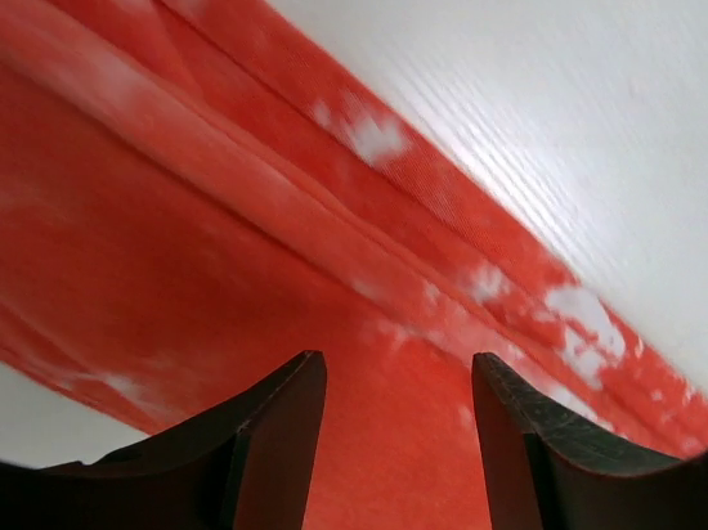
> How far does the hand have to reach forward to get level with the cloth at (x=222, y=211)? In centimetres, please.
It's 4.6 centimetres.
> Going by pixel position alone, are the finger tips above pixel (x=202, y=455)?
Yes.
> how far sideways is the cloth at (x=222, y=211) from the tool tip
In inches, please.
About 2.3 inches to the left, I think.
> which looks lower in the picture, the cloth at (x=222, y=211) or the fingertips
In the picture, the fingertips appear lower than the cloth at (x=222, y=211).
